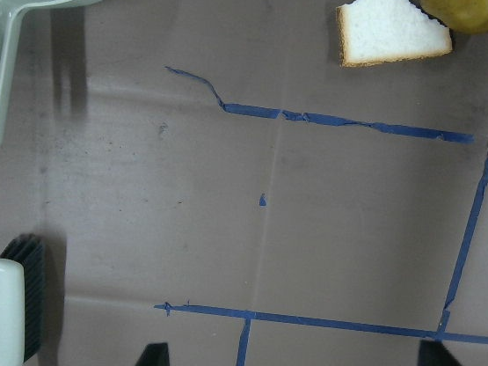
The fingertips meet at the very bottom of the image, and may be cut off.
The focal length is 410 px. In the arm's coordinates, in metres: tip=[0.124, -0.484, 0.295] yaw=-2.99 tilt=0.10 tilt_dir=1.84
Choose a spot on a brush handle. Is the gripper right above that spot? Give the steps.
Brush handle: at (3, 274)
Going straight down, the gripper lands at: (269, 200)
Offset right in the image ≈ -0.273 m
Offset up in the image ≈ -0.056 m
Image right, in the arm's axes = (cos(yaw), sin(yaw)) = (cos(-2.99), sin(-2.99)) = (-0.989, -0.151)
Image up, in the arm's axes = (-sin(yaw), cos(yaw)) = (0.151, -0.989)
Move = offset right × image right + offset up × image up = -0.273 × (-0.989, -0.151) + (-0.056) × (0.151, -0.989) = (0.262, 0.097) m
Target = tip + move = (0.124, -0.484) + (0.262, 0.097) = (0.386, -0.387) m
Length of the move = √(0.262² + 0.097²) = 0.279 m
Lined up (within 0.02 m)? 0.279 ≥ 0.02, so no
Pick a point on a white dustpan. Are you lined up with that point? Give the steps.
White dustpan: at (3, 10)
Going straight down, the gripper lands at: (269, 200)
Offset right in the image ≈ -0.230 m
Offset up in the image ≈ 0.188 m
Image right, in the arm's axes = (cos(yaw), sin(yaw)) = (cos(-2.99), sin(-2.99)) = (-0.989, -0.151)
Image up, in the arm's axes = (-sin(yaw), cos(yaw)) = (0.151, -0.989)
Move = offset right × image right + offset up × image up = -0.230 × (-0.989, -0.151) + 0.188 × (0.151, -0.989) = (0.256, -0.151) m
Target = tip + move = (0.124, -0.484) + (0.256, -0.151) = (0.380, -0.635) m
Length of the move = √(0.256² + (-0.151)²) = 0.297 m
Lined up (within 0.02 m)? 0.297 ≥ 0.02, so no
